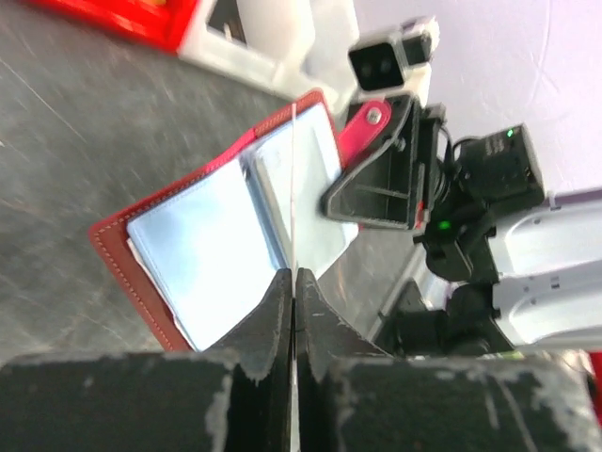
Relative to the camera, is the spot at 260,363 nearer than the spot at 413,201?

Yes.

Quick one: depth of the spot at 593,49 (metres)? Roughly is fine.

~0.57 meters.

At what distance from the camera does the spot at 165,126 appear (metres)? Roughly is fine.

~0.33 meters.

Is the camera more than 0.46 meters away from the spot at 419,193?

No.

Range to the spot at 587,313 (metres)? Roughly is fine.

~0.40 meters.

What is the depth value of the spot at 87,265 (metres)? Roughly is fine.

~0.26 meters.

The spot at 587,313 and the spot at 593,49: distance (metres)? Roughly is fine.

~0.40 meters.

